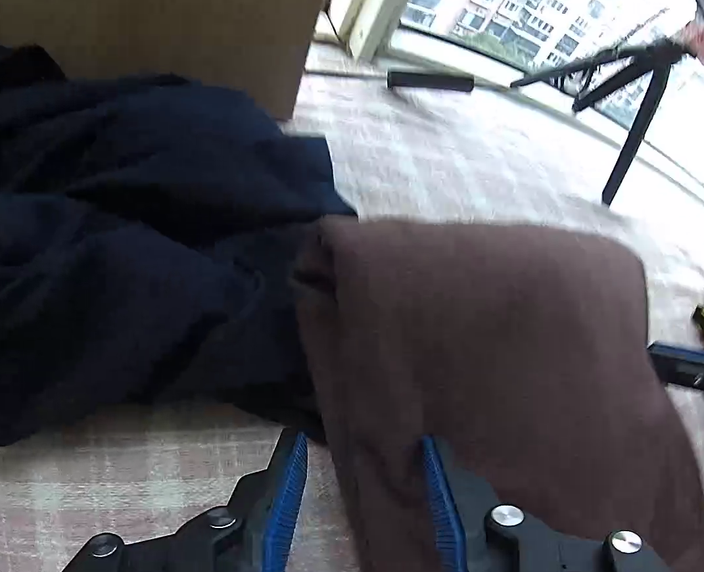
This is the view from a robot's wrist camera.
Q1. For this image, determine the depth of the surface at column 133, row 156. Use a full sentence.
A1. Measured from the camera, the surface at column 133, row 156 is 135 millimetres away.

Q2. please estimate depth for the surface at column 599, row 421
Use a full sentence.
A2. From the viewpoint of this photo, the surface at column 599, row 421 is 142 millimetres away.

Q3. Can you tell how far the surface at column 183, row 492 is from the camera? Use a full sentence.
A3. The picture puts the surface at column 183, row 492 at a depth of 117 millimetres.

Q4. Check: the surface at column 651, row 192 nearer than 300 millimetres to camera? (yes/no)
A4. No.

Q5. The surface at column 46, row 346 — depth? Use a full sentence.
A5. The depth of the surface at column 46, row 346 is 103 millimetres.

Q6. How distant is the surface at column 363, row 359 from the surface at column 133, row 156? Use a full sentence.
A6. The distance of the surface at column 133, row 156 from the surface at column 363, row 359 is about 116 millimetres.

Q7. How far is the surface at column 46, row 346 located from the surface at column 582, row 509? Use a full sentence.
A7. In the real scene, the surface at column 46, row 346 and the surface at column 582, row 509 are separated by 209 millimetres, point to point.

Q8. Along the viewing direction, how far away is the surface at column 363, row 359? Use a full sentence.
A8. The estimated depth of the surface at column 363, row 359 from the camera is 129 millimetres.

